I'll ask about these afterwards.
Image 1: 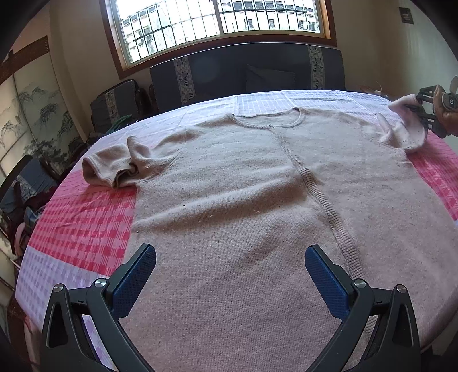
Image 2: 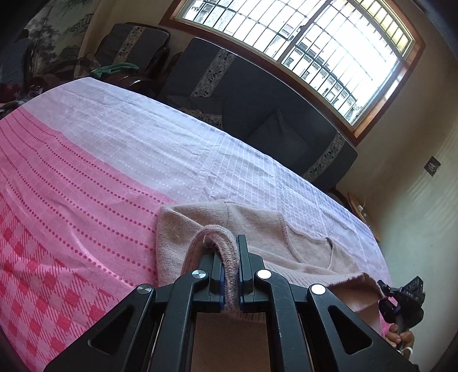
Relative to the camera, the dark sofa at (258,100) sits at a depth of 1.03 metres.
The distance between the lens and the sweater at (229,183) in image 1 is 0.22 metres.
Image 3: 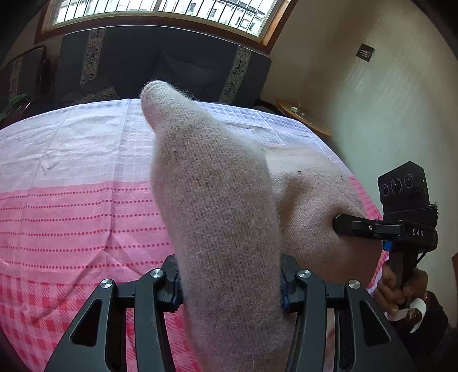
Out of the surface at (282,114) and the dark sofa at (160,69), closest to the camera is the dark sofa at (160,69).
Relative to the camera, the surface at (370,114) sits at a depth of 1.03 metres.
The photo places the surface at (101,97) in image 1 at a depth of 1.12 metres.
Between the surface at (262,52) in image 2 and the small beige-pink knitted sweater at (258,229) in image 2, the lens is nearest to the small beige-pink knitted sweater at (258,229) in image 2.
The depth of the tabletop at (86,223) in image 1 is 0.23 metres.
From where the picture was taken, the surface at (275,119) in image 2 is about 1.03 metres away.
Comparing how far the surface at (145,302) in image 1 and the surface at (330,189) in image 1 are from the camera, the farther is the surface at (330,189) in image 1.
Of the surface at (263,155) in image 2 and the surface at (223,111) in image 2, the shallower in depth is the surface at (263,155) in image 2.
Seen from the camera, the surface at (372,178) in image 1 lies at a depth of 0.19 metres.
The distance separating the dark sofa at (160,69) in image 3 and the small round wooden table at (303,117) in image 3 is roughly 1.06 metres.
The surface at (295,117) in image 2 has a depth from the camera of 1.07 metres.
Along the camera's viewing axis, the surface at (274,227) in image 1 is 0.17 metres out.
